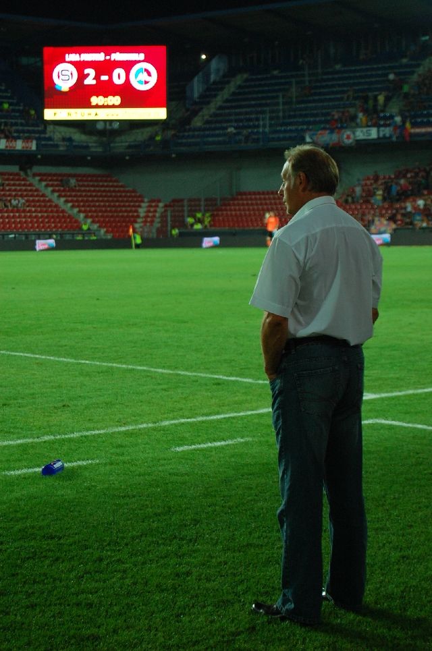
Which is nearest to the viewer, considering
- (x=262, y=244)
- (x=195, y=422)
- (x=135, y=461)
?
(x=135, y=461)

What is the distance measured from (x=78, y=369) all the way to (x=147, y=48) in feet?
165

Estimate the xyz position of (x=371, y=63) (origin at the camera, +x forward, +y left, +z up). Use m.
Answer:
(62.69, -10.56, 17.82)

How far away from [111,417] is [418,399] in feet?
9.55

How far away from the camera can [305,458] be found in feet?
12.2

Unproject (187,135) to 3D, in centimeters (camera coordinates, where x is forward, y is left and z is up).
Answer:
(6494, 202, 1338)

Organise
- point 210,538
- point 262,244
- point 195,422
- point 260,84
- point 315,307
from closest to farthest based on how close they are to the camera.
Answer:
1. point 315,307
2. point 210,538
3. point 195,422
4. point 262,244
5. point 260,84

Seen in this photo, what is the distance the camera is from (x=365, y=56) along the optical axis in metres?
63.4

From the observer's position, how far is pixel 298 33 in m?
63.2

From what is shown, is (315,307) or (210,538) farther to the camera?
(210,538)

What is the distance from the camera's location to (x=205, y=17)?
59375 mm

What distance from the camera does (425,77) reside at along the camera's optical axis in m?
58.7

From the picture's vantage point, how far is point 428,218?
2099 inches

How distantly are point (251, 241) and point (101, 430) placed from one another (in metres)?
49.3

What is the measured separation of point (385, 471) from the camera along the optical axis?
6066mm

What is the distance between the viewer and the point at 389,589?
13.6ft

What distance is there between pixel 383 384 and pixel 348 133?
159ft

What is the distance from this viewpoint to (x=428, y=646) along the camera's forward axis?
3.59m

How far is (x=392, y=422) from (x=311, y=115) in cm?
5662

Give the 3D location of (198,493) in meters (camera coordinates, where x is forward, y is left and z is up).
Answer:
(5.57, 0.10, -1.01)

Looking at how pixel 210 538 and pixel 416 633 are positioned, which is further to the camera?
pixel 210 538

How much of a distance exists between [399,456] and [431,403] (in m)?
2.11

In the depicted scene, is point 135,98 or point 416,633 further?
point 135,98
